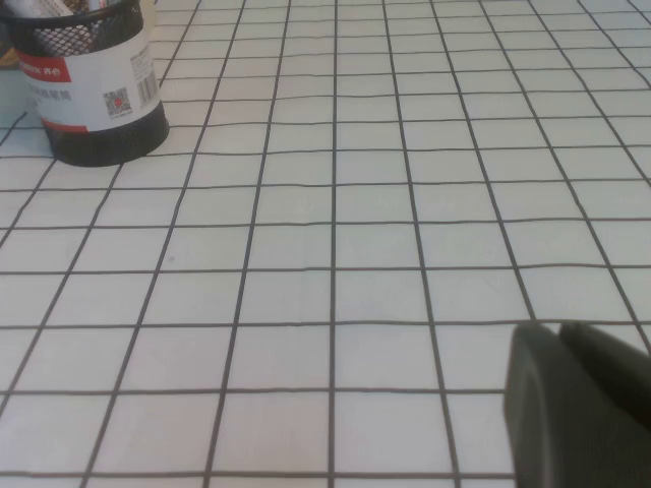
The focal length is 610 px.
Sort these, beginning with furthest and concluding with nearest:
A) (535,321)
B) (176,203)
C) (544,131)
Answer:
(544,131) > (176,203) > (535,321)

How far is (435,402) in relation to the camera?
263mm

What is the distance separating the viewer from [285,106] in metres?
0.473

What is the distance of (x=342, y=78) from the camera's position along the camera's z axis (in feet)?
1.651

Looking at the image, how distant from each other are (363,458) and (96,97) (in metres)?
0.280

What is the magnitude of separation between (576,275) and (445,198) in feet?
0.294

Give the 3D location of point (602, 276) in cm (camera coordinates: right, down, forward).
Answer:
(14.6, 1.3, 31.6)

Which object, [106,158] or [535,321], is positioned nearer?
[535,321]

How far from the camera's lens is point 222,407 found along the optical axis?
0.267 meters

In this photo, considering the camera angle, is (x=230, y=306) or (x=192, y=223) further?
(x=192, y=223)

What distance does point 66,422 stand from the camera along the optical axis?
0.265 meters

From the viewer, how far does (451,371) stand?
0.902 ft

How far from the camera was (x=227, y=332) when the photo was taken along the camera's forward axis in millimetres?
299

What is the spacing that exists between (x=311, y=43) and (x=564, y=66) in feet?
0.708

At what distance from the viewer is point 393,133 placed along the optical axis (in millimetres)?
433

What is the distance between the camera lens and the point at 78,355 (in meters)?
0.293

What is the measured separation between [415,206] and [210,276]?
0.422ft

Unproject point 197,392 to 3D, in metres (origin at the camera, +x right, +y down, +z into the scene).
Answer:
(-0.053, 0.063, 0.273)

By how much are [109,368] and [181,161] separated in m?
0.177

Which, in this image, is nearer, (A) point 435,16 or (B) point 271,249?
(B) point 271,249

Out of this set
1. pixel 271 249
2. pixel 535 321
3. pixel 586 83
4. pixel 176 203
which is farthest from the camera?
pixel 586 83

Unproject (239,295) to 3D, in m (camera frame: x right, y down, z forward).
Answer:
(-0.040, 0.023, 0.318)

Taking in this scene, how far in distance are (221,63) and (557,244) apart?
333 millimetres
